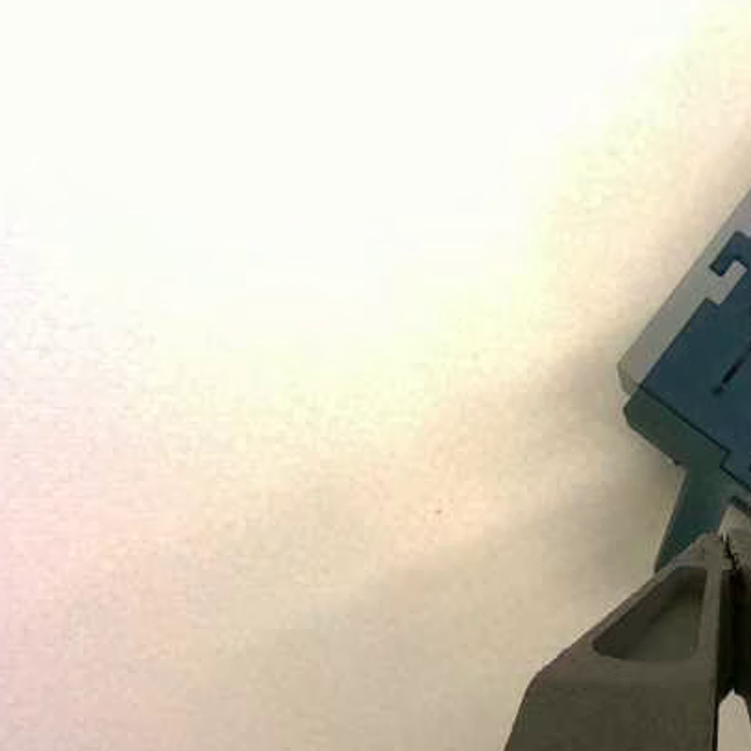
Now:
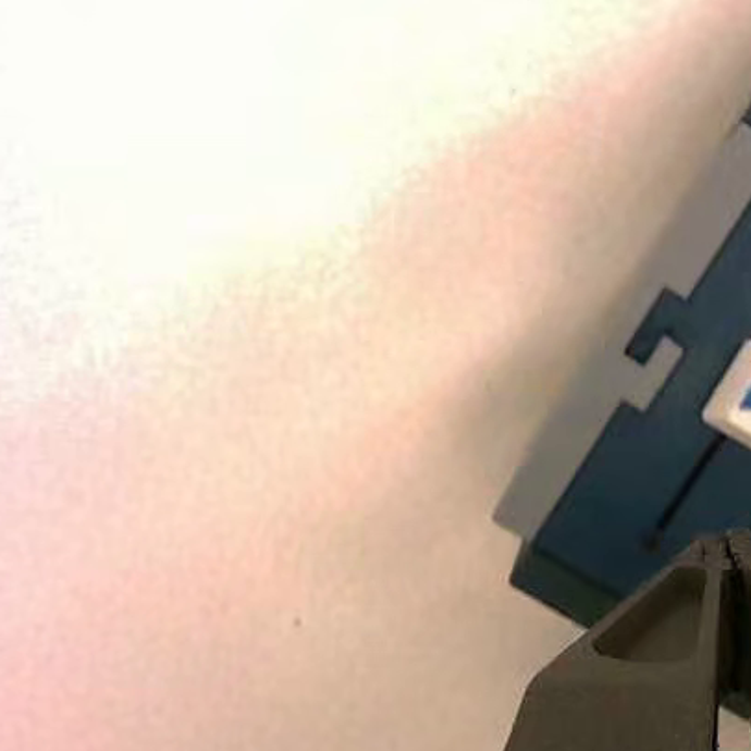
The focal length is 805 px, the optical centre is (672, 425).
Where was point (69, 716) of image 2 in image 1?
[259, 568]
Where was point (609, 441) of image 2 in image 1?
[696, 321]
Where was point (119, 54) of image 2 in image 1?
[386, 113]
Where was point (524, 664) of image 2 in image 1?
[602, 561]
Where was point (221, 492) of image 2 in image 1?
[399, 406]
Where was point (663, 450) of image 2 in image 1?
[730, 330]
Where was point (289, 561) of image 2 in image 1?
[439, 462]
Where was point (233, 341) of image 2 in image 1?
[427, 300]
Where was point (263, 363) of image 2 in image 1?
[444, 316]
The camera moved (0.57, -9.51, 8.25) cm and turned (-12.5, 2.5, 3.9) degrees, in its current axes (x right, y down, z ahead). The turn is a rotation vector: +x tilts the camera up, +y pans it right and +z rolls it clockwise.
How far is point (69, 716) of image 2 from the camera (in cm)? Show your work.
In image 1: (259, 568)
Lens distortion: too large to triangulate
Depth by eye ~ 25.5 cm
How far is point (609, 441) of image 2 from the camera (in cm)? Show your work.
In image 1: (696, 321)
Lens distortion: small
Without the rotation = (696, 321) rotated by (12.5, -2.5, -3.9) degrees = (647, 134)
Disparity in y = 134 - 441 = -307 px
Pixels from centre = 134 - 425 = -291 px
Depth = (focal length * move down - pixels from centre * move ahead) / disparity = (805 * (-9.51) - (-291) * 8.25) / (-307) = (-7655.55 - (-2400.75)) / (-307) = -5254.8 / (-307) = 17.1 cm
